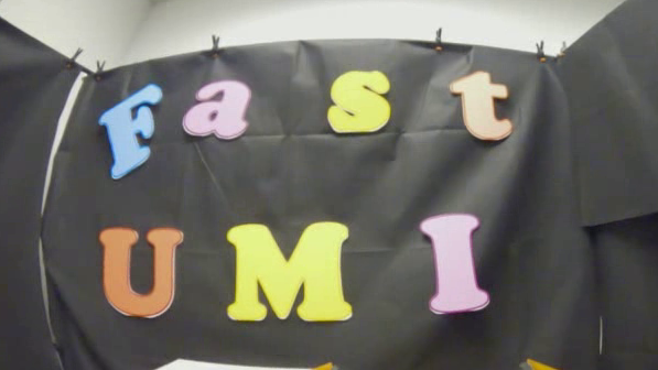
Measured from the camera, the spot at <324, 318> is 892 mm away.
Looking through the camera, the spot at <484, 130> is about 1002 mm away.
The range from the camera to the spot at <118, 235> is 993 mm.
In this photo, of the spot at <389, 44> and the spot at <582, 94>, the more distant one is the spot at <389, 44>.
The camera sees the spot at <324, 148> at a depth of 1063 mm.
